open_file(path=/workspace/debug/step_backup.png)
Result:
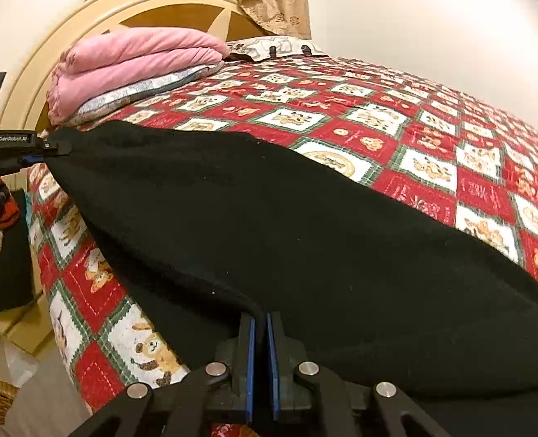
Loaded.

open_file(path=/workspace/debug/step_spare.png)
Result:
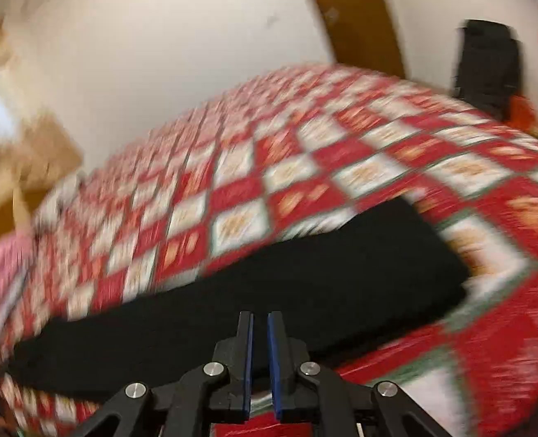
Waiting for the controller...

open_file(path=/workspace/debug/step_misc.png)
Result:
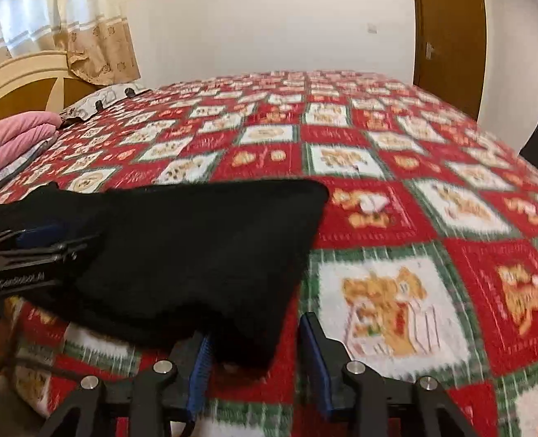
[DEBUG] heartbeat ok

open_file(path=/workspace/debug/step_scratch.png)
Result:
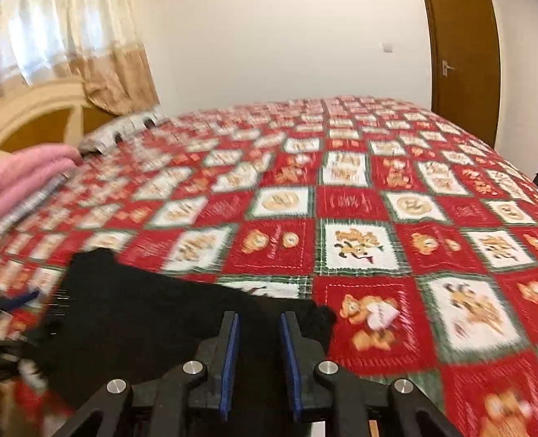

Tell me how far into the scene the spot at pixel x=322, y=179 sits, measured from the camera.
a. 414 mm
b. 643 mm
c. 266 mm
a. 414 mm
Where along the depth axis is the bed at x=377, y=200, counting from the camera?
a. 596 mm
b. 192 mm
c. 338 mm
c. 338 mm
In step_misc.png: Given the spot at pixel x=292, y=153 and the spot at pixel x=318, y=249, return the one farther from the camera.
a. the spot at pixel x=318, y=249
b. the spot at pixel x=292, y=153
b. the spot at pixel x=292, y=153
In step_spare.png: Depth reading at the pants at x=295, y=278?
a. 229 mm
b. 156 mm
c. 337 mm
a. 229 mm
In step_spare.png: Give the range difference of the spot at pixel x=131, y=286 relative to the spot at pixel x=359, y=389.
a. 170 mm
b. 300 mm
b. 300 mm
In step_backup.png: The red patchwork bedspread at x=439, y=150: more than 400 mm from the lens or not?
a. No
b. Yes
a. No
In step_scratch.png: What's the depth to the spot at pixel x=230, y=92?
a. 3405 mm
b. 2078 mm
b. 2078 mm
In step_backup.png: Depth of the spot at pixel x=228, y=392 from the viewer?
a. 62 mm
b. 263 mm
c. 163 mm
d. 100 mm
a. 62 mm
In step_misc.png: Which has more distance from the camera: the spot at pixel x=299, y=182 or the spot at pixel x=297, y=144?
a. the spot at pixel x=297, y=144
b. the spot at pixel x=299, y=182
a. the spot at pixel x=297, y=144
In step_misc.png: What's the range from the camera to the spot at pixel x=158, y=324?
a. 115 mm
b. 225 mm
a. 115 mm
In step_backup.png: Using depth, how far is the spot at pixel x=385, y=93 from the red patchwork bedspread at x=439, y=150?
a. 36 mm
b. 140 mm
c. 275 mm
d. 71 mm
c. 275 mm
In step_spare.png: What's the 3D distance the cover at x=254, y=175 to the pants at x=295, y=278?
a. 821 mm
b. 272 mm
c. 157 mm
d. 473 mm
b. 272 mm
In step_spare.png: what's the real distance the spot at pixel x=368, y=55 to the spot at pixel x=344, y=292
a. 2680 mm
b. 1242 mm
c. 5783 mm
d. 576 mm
a. 2680 mm
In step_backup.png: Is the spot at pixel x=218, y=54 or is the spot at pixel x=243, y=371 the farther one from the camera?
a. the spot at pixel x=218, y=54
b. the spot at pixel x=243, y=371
a. the spot at pixel x=218, y=54
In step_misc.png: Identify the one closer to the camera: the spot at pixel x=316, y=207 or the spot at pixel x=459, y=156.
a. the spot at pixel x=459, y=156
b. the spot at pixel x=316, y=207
b. the spot at pixel x=316, y=207
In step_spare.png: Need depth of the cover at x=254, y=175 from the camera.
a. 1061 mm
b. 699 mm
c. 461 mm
c. 461 mm
